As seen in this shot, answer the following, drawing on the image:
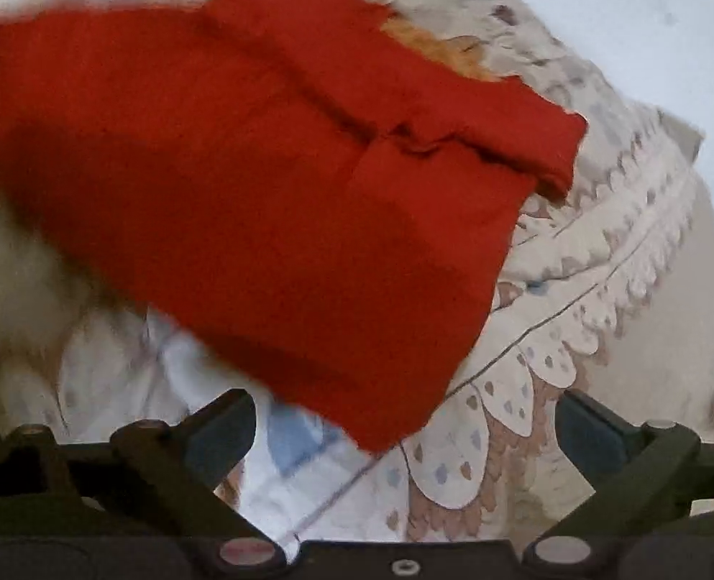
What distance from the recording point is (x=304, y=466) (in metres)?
0.173

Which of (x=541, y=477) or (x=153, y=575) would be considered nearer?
(x=153, y=575)

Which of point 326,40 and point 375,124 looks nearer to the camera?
point 375,124

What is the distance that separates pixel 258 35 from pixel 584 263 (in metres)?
0.318

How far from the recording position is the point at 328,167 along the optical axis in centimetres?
28.4

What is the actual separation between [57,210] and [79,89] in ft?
0.339

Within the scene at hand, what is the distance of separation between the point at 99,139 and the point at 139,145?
2.2 cm

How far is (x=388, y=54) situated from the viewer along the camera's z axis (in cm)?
49.8

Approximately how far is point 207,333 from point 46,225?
0.298 ft

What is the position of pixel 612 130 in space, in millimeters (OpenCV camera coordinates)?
(343, -216, 647)

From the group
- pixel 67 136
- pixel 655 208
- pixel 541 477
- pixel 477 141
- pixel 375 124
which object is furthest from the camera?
pixel 655 208

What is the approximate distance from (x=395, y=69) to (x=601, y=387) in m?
0.349

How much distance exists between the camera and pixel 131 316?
0.600 feet

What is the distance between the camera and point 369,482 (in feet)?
0.573

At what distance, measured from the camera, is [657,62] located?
1.232 m

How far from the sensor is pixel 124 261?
0.637 feet

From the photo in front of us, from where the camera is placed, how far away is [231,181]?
247mm

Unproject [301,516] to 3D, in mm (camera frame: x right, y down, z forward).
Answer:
(-19, 74, 165)

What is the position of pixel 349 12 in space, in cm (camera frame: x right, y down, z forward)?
(-1.3, -31.2, 55.0)

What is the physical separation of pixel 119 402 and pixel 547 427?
0.170 m

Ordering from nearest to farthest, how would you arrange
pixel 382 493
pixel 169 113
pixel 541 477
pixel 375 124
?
pixel 382 493
pixel 541 477
pixel 169 113
pixel 375 124

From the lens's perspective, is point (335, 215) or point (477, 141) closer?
point (335, 215)

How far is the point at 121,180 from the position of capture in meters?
0.225
